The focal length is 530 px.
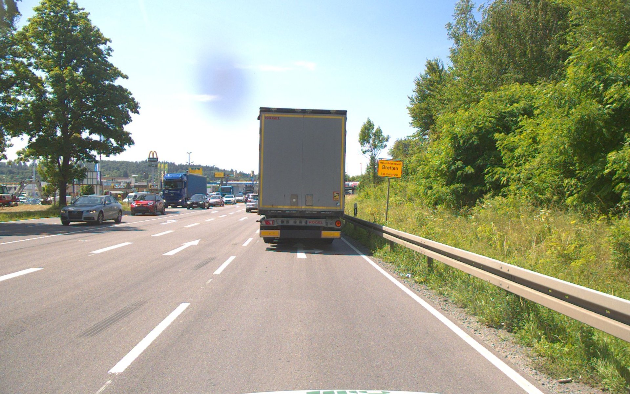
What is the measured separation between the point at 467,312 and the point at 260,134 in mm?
8841

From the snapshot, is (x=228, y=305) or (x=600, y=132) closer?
(x=228, y=305)

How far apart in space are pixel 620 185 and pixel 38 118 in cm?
4335

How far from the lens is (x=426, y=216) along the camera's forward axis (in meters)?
22.8

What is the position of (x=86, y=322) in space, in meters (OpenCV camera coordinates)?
(-2.83, 1.49, 6.42)

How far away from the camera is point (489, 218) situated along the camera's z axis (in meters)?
16.6

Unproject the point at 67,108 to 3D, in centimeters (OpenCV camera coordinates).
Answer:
(-2066, -665, 4335)

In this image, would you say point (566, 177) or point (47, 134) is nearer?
point (566, 177)

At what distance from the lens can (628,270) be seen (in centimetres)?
851

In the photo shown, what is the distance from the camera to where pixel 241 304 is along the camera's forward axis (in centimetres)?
773

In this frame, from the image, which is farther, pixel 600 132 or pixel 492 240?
pixel 492 240

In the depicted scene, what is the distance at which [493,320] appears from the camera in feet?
21.8

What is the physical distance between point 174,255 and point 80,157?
40411mm

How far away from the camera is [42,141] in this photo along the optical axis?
4305cm

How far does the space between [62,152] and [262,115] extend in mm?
34840

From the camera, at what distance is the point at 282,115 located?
15.2 meters

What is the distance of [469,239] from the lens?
50.8 feet

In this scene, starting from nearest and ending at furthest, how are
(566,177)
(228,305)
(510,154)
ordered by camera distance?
(228,305)
(566,177)
(510,154)

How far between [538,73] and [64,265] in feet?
77.0

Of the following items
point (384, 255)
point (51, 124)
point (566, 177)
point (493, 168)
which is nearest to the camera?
point (384, 255)

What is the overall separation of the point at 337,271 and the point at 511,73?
761 inches

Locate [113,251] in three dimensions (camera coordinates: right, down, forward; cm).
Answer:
(-557, 148, 1429)

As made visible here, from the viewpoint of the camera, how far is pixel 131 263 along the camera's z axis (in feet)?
39.1
